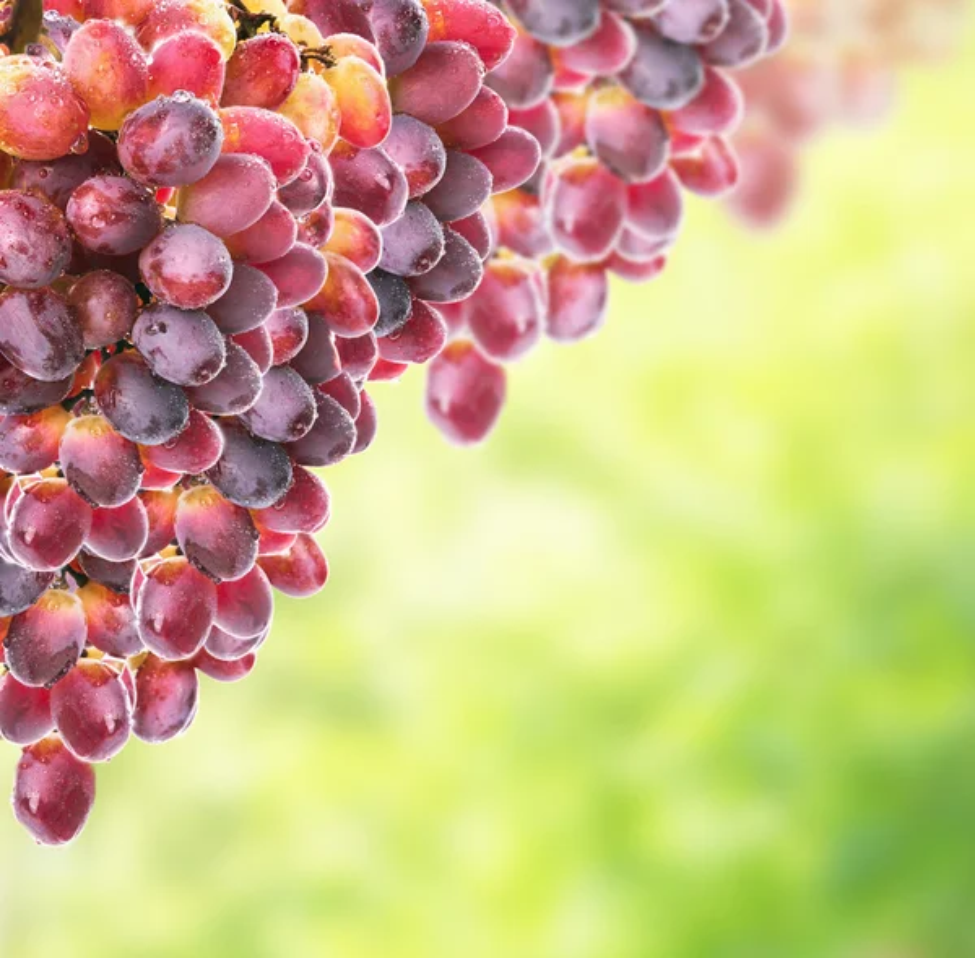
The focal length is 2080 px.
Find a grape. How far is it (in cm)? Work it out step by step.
Location: (106, 72)
Endpoints: (93, 20), (121, 124)
Span in the image = √((121 − 93)² + (124 − 20)²) = 108 px
True span ≈ 2.3 cm
Distance from the camera = focal length × true span ÷ span in the image = 2080 × 2.3 ÷ 108 = 44.3 cm
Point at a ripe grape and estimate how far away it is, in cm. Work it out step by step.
Location: (52, 793)
Endpoints: (49, 737), (56, 843)
Span in the image = √((56 − 49)² + (843 − 737)²) = 106 px
True span ≈ 2.6 cm
Distance from the camera = focal length × true span ÷ span in the image = 2080 × 2.6 ÷ 106 = 51.0 cm
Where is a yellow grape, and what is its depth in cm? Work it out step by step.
Location: (314, 109)
Endpoints: (299, 77), (330, 148)
Span in the image = √((330 − 299)² + (148 − 77)²) = 77 px
True span ≈ 1.7 cm
Distance from the camera = focal length × true span ÷ span in the image = 2080 × 1.7 ÷ 77 = 45.9 cm
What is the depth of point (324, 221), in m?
0.472
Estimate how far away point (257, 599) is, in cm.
50.4
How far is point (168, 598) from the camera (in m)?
0.484
